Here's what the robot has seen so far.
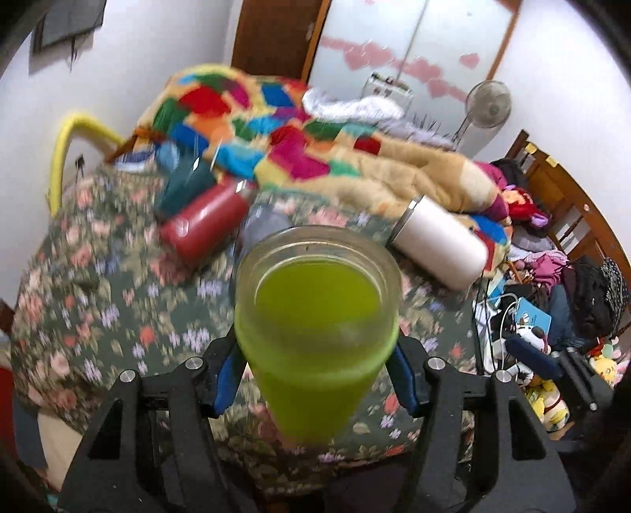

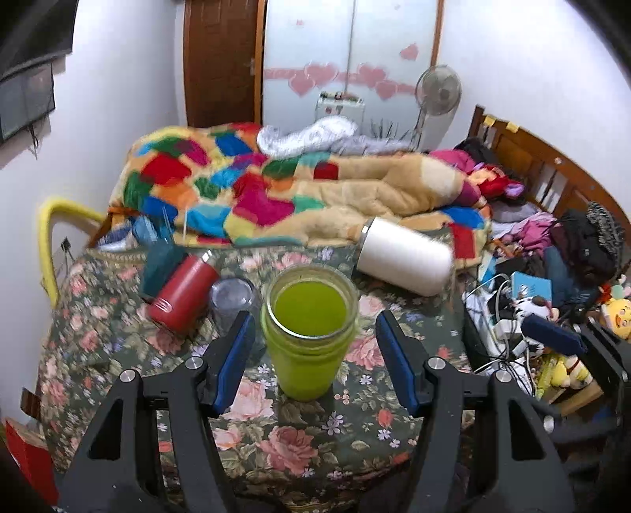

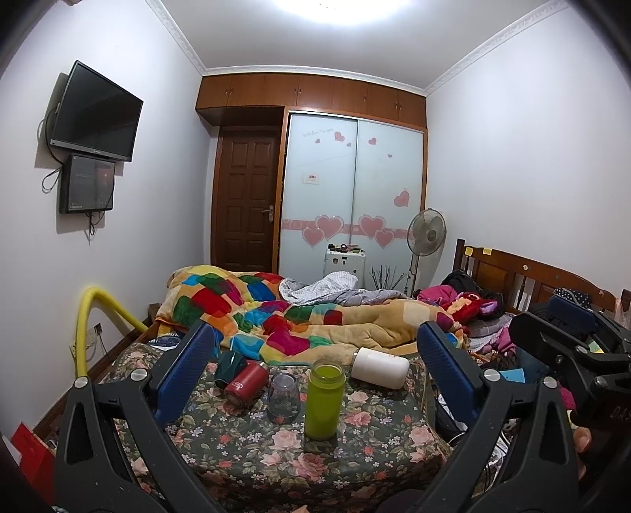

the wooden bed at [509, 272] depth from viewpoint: 1.15 metres.
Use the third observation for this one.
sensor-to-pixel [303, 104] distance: 2.16 metres.
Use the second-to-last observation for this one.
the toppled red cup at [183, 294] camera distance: 0.28 metres.
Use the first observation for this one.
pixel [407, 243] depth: 0.32 metres.
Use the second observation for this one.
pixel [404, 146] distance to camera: 0.80 metres.
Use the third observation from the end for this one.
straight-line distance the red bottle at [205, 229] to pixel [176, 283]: 0.08 metres.
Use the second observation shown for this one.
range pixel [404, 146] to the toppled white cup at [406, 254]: 0.66 metres.
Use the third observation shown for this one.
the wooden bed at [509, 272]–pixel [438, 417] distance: 1.20 metres.
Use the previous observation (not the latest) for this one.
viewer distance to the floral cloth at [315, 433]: 0.22 metres.
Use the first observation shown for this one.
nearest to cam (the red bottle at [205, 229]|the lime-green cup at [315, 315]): The lime-green cup.
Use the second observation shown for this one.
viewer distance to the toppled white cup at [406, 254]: 0.32 metres.
